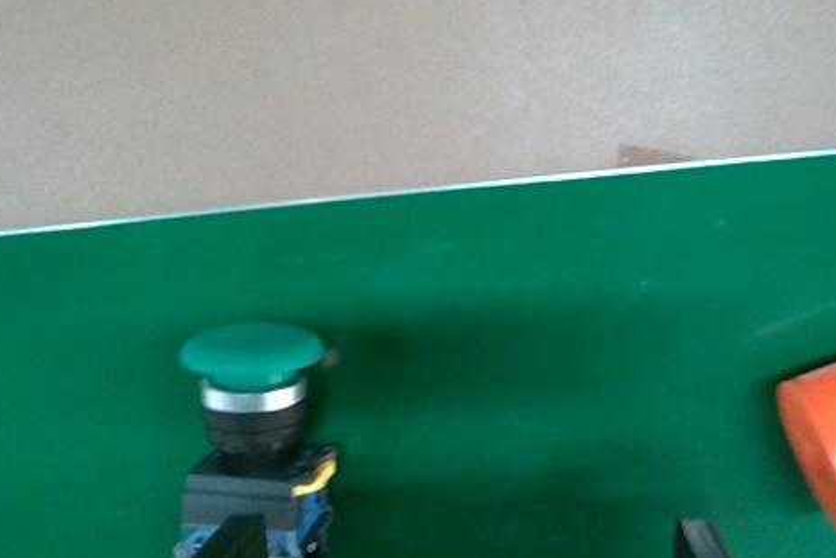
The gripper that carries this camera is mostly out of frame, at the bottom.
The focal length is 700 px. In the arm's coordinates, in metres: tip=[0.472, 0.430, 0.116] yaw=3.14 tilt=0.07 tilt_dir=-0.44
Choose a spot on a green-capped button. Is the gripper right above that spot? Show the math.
Green-capped button: at (244, 357)
Where the gripper would land: (498, 460)
Error right in the picture: about -0.070 m
Error up in the picture: about 0.037 m
Picture right, in the arm's axes = (cos(yaw), sin(yaw)) = (cos(3.14), sin(3.14)) = (-1.000, 0.002)
Picture up, in the arm's axes = (-sin(yaw), cos(yaw)) = (-0.002, -1.000)
Move = error right * picture right + error up * picture up = -0.070 * (-1.000, 0.002) + 0.037 * (-0.002, -1.000) = (0.070, -0.037) m
Target = tip + move = (0.472, 0.430) + (0.070, -0.037) = (0.542, 0.393) m
Length of the move = sqrt(0.070^2 + (-0.037)^2) = 0.079 m
Lined up (within 0.02 m)? 0.079 >= 0.02, so no
